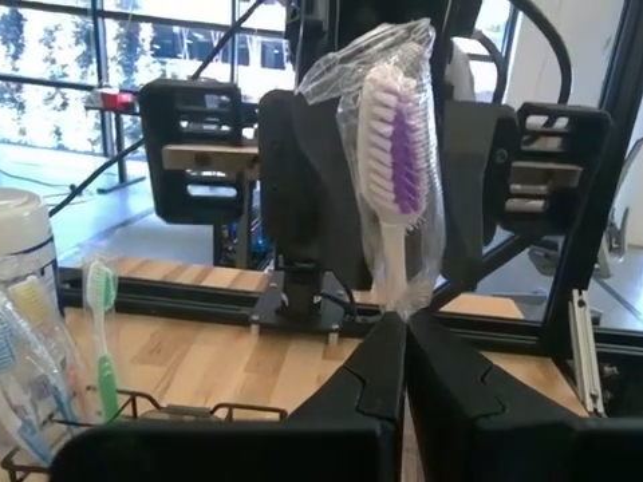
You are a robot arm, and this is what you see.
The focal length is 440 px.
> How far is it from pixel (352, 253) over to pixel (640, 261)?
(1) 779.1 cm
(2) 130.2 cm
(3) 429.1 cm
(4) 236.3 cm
3
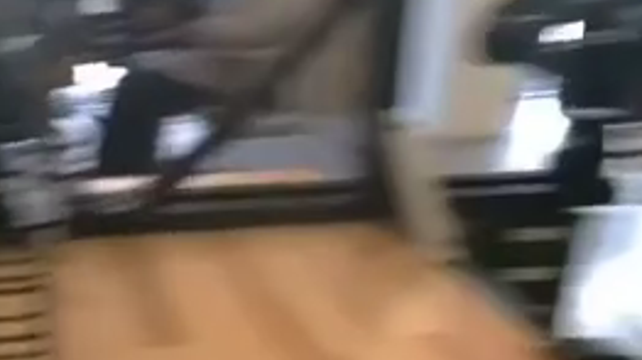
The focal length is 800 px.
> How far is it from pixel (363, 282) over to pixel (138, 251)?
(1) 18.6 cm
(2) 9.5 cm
1
